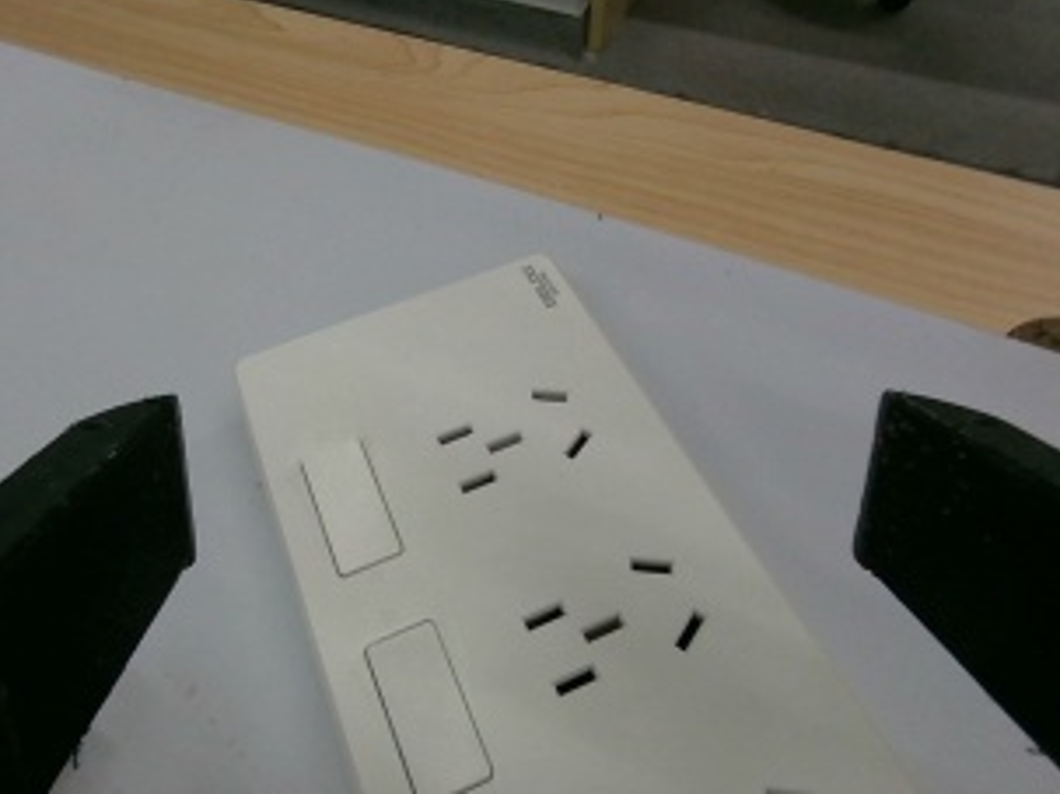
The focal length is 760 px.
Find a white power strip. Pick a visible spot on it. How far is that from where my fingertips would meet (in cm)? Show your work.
Where the fingertips would meet: pixel (517, 418), depth ~ 11.2 cm
White power strip: pixel (540, 550), depth ~ 15.1 cm
Ahead = object depth - fingertip depth = 15.1 - 11.2 = 3.9 cm
Right of the fingertips ~ 0.8 cm
Down from the fingertips ~ 2.9 cm
Total distance = sqrt(ahead**2 + right**2 + down**2) = sqrt(3.9**2 + 0.8**2 + 2.9**2) = 4.9 cm
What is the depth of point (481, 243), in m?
0.24
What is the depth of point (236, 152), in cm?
27.1
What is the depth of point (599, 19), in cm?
133.1
